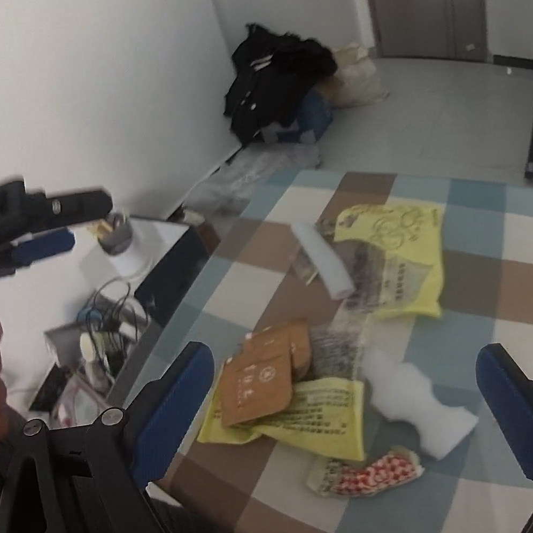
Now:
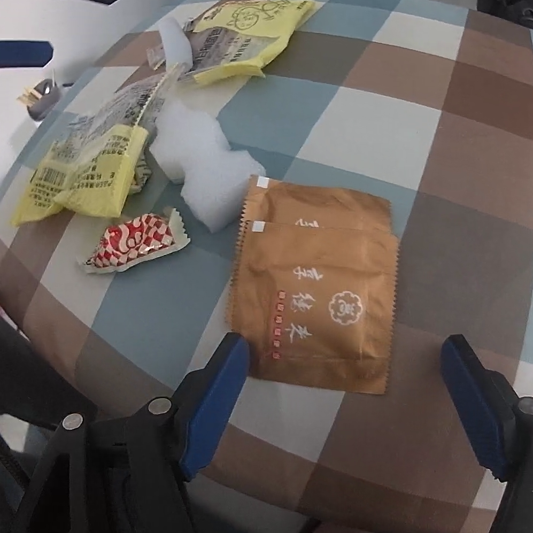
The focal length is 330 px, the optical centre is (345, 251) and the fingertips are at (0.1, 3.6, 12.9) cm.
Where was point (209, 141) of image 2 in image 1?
[427, 396]
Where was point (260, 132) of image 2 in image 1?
[450, 373]
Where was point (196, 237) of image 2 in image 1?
[428, 465]
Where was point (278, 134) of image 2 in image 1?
[463, 373]
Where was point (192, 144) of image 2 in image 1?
[412, 399]
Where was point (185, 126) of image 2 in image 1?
[398, 380]
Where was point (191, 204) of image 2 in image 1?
[430, 451]
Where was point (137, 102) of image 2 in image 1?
[344, 355]
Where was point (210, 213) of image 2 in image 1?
[444, 454]
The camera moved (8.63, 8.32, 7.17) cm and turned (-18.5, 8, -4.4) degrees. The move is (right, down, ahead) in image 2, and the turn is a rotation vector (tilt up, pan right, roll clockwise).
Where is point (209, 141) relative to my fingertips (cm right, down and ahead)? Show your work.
Same point in image 1: (427, 396)
Lens distortion: too large to triangulate
Estimated depth ≈ 14.4 cm
Right of the camera ≈ -6.6 cm
Down from the camera ≈ -5.3 cm
From the fingertips = (right, down, depth) − fingertips = (-6.6, -5.3, 14.4) − (0.1, 3.6, 12.9) = (-6.7, -8.9, 1.5) cm
If I closed now, would that point be between the fingertips? no
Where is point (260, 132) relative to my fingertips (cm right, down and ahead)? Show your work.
Same point in image 1: (450, 373)
Lens distortion: too large to triangulate
Estimated depth ≈ 17.3 cm
Right of the camera ≈ -4.8 cm
Down from the camera ≈ -6.7 cm
From the fingertips = (right, down, depth) − fingertips = (-4.8, -6.7, 17.3) − (0.1, 3.6, 12.9) = (-4.9, -10.3, 4.4) cm
If I closed now, would that point be between the fingertips? no
